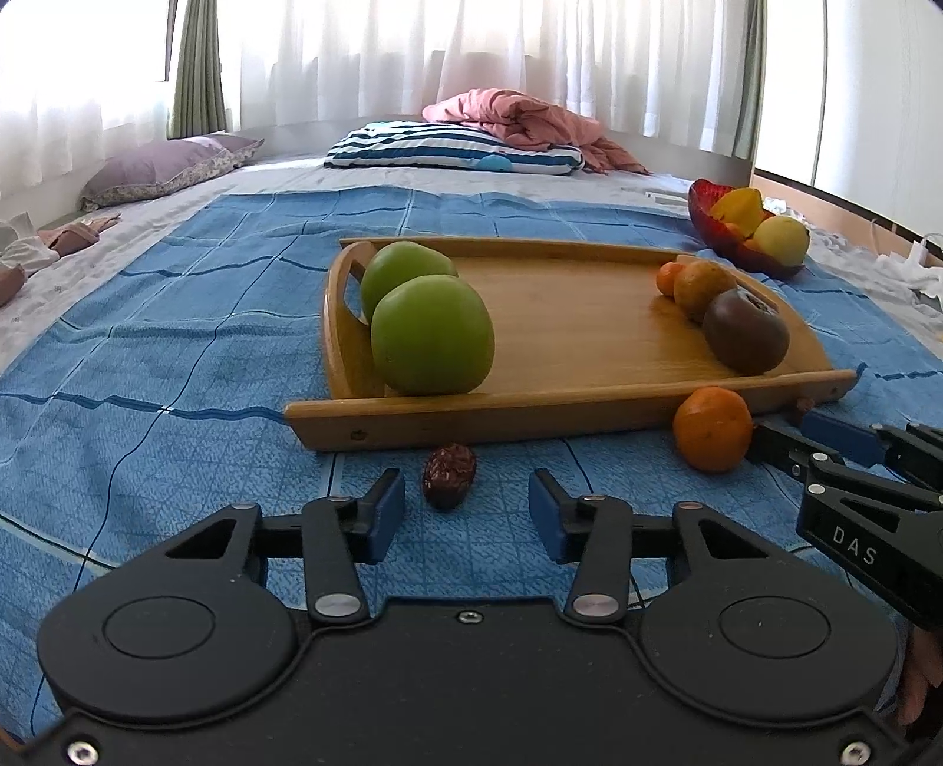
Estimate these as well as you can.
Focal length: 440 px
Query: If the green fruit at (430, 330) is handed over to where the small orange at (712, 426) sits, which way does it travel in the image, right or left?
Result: right
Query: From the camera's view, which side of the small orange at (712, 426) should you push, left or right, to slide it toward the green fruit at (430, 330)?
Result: right
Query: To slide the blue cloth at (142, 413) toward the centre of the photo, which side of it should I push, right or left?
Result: left
